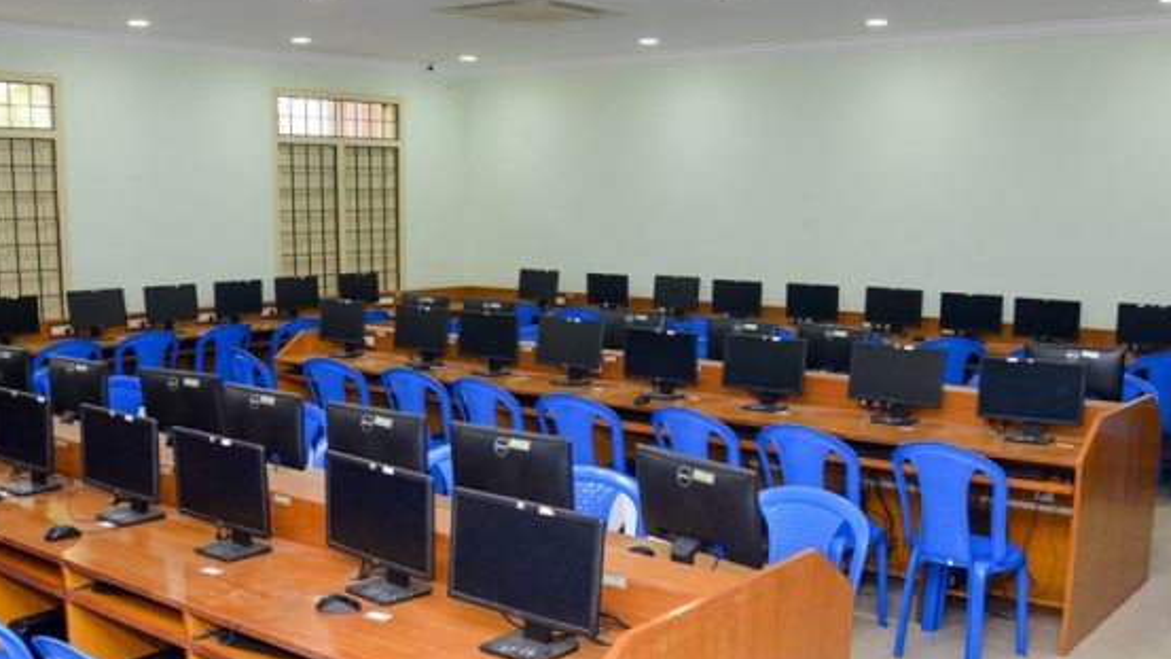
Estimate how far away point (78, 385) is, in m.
5.688
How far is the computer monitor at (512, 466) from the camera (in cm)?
377.3
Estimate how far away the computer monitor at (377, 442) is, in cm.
414.1
